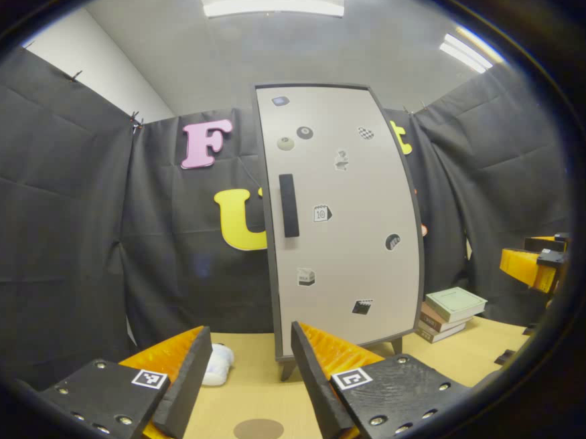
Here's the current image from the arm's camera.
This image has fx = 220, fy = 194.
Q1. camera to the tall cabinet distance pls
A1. 495 millimetres.

